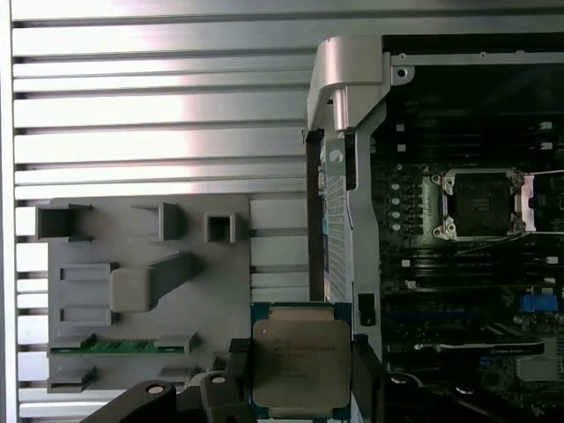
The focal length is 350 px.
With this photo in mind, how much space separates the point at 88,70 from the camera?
38.5 centimetres

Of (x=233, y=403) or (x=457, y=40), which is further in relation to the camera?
(x=457, y=40)

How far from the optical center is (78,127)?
1.265ft

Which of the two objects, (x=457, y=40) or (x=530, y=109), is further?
(x=530, y=109)

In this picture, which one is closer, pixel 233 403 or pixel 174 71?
pixel 233 403

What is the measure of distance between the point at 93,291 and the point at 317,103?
0.305 metres

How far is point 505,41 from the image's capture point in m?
0.212

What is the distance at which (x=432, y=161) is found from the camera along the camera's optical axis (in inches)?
14.15

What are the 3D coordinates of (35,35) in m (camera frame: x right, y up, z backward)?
(-0.273, 0.200, -0.386)

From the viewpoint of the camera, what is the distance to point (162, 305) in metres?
0.374

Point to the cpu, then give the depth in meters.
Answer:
(300, 359), 0.151 meters

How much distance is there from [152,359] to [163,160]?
8.46 inches

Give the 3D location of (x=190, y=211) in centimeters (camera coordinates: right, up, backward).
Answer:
(-9.6, 0.3, -37.7)

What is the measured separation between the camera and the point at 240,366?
0.411ft

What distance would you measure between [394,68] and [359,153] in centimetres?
5.6

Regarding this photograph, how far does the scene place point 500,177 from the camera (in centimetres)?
35.8

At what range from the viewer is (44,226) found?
0.343 metres

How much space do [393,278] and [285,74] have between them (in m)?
0.247
